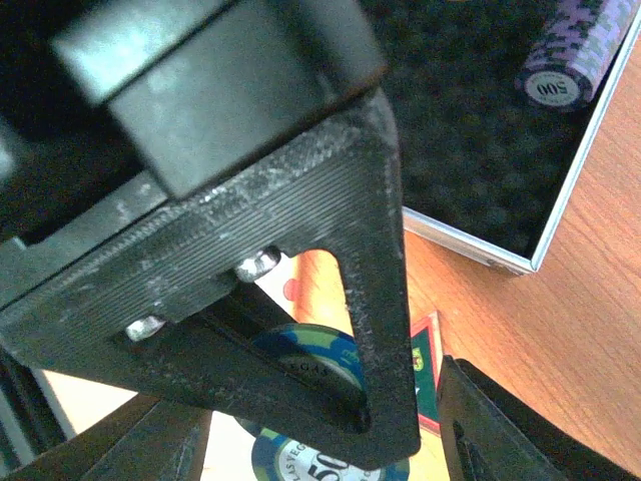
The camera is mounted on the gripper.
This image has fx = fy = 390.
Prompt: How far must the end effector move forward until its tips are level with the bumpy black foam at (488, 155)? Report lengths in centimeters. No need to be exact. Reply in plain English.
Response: Along the tool axis, the bumpy black foam at (488, 155) sits beyond the tool tip by 15 centimeters.

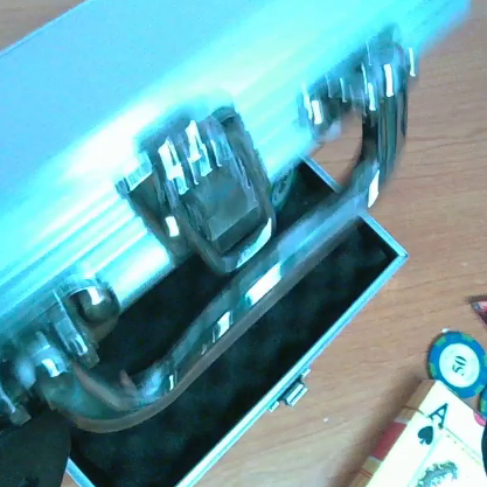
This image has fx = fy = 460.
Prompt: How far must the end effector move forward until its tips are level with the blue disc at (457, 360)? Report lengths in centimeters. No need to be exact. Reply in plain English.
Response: Along the tool axis, the blue disc at (457, 360) sits beyond the tool tip by 16 centimeters.

